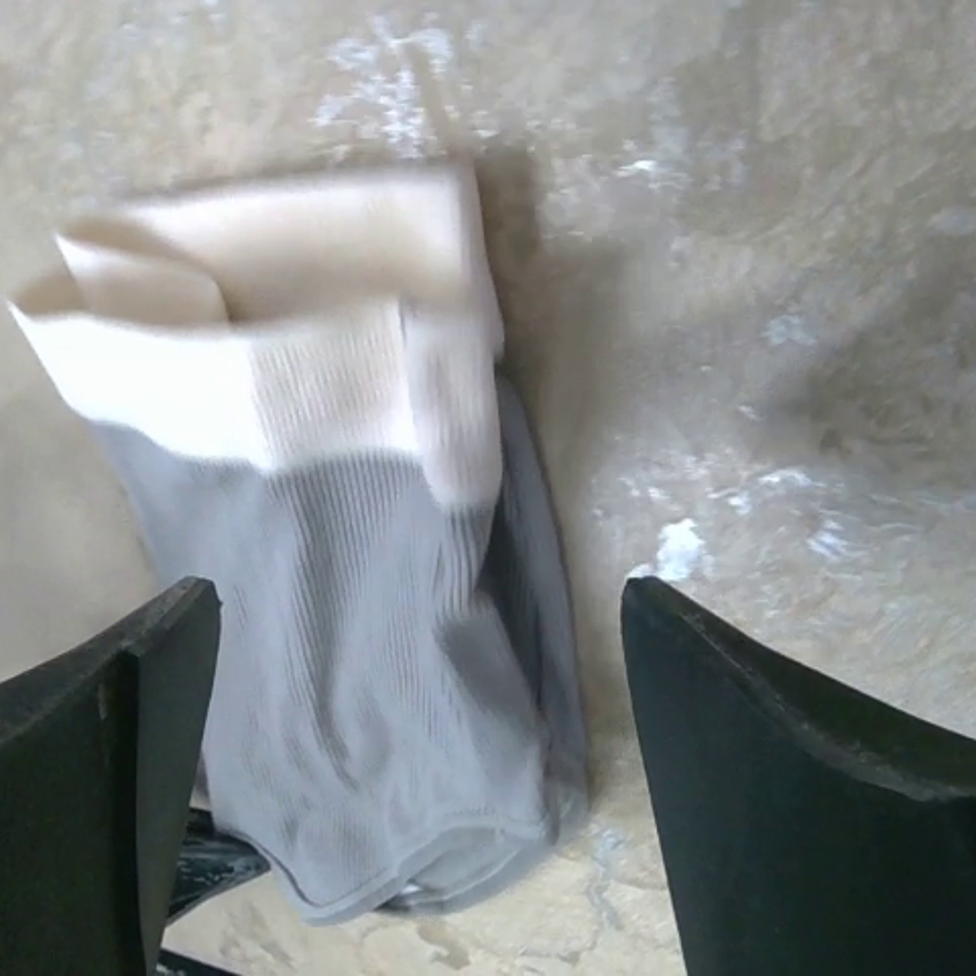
**Measure the sideways offset of the grey cloth at 397,733 from the jaws.**
Left by 7 mm

**Distance the end effector must still advance to come level with the grey cloth at 397,733?**
16 mm

